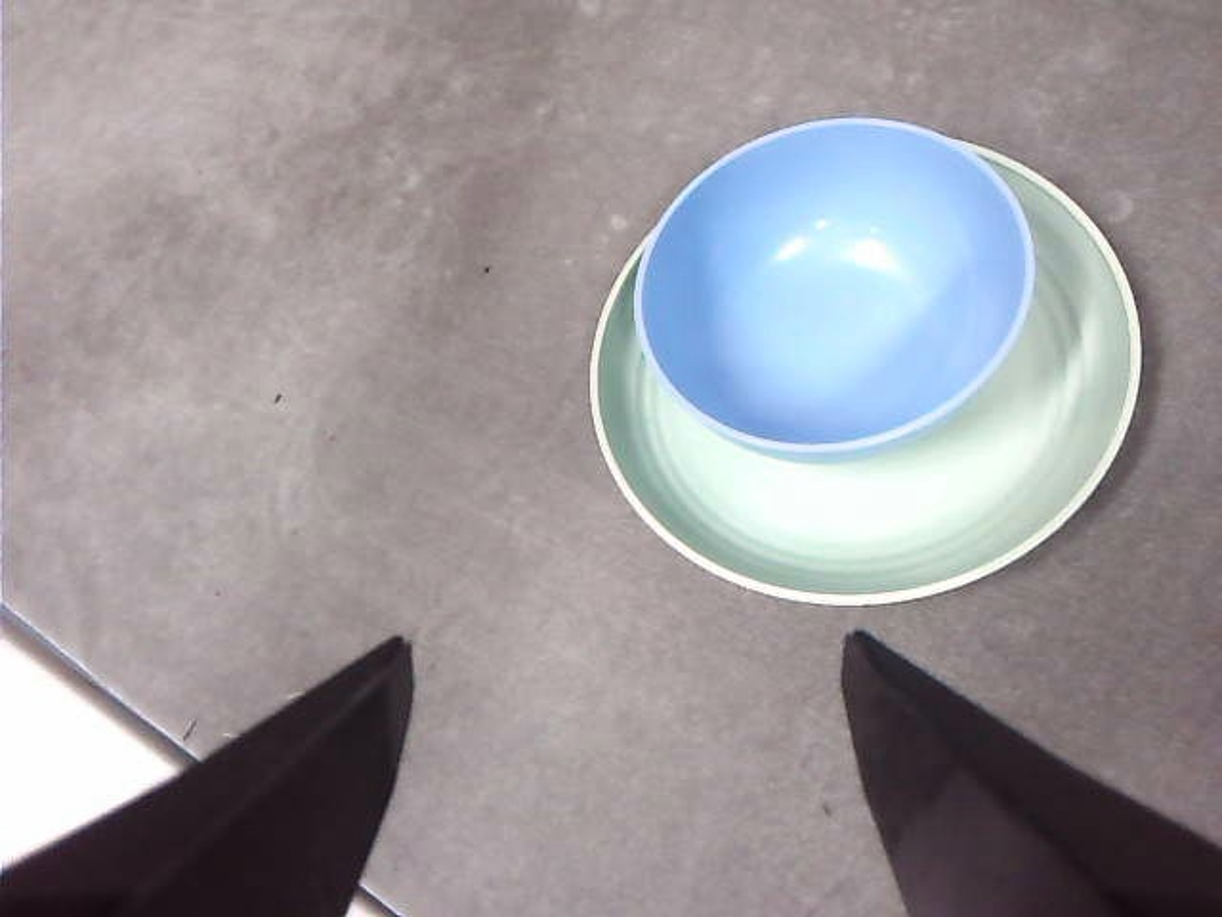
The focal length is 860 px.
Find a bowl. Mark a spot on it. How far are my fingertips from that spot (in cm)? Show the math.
Where the fingertips would meet: pixel (633, 662), depth ≈ 12.3 cm
Bowl: pixel (833, 287), depth ≈ 36.4 cm
Forward = object depth − fingertip depth = 36.4 − 12.3 = 24.1 cm
Right of the fingertips ≈ 8.7 cm
Down from the fingertips ≈ -10.1 cm
Total distance = √(forward² + right² + down²) = √(24.1² + 8.7² + (-10.1)²) = 27.5 cm
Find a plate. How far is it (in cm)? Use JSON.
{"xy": [915, 505], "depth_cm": 31.8}
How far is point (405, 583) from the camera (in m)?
0.365
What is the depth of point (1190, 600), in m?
0.286
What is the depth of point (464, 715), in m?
0.336
